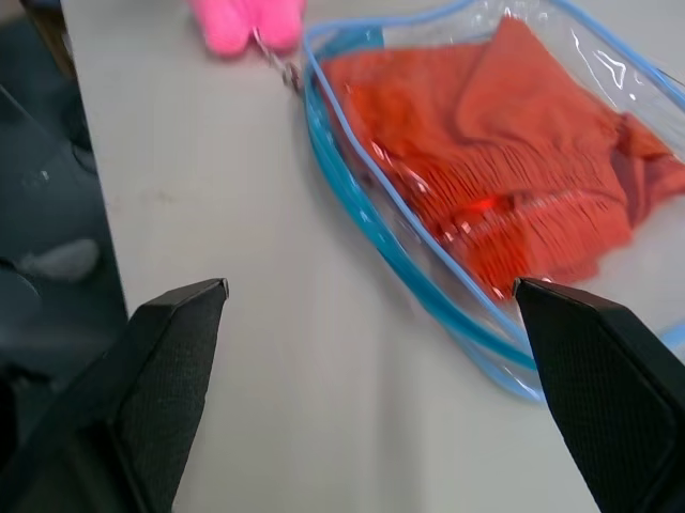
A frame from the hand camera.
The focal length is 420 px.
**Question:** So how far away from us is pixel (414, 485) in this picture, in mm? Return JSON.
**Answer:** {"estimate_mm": 173}

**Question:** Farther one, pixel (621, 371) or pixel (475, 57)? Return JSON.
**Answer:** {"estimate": "pixel (475, 57)"}

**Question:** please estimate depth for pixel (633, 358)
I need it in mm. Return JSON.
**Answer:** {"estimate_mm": 64}

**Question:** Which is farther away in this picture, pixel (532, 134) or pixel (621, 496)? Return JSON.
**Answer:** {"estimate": "pixel (532, 134)"}

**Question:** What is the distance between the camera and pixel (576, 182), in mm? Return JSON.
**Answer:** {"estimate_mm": 208}

